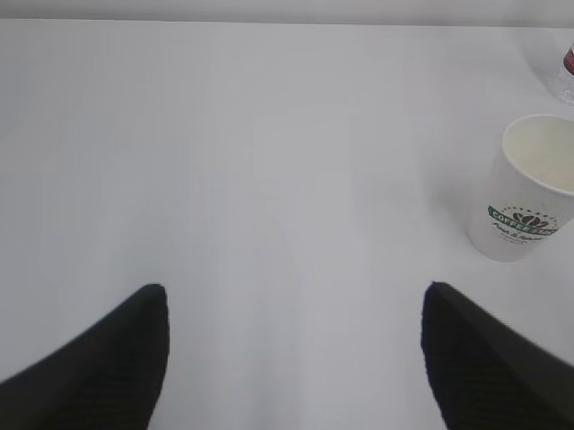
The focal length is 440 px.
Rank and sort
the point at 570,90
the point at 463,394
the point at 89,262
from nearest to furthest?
1. the point at 463,394
2. the point at 89,262
3. the point at 570,90

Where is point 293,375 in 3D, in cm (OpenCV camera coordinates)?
(0.5, 13.5, 34.0)

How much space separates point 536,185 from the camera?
326 mm

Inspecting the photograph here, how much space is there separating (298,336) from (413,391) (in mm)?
96

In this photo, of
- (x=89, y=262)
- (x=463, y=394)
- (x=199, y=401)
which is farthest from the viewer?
(x=89, y=262)

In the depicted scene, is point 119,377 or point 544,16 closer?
point 119,377

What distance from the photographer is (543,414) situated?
0.220 ft

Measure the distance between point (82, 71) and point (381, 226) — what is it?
41.5cm

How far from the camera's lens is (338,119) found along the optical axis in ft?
1.726

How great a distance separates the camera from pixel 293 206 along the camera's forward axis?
1.451 feet

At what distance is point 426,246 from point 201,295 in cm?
21.4

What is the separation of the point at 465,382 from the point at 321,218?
34.5cm

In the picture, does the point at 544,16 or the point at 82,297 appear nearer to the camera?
the point at 82,297

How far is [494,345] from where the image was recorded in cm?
8.2

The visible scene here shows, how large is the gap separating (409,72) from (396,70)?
1.7 centimetres

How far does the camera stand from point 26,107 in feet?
1.678

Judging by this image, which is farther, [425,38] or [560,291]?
[425,38]

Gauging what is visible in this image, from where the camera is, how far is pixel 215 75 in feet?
1.856

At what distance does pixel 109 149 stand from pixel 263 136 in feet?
0.546

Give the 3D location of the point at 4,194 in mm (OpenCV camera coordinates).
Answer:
(-275, -6, 434)

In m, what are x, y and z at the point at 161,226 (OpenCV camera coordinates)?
(-0.119, 0.024, 0.419)

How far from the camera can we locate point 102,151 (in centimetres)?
47.5

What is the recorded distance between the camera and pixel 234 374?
33.9 cm
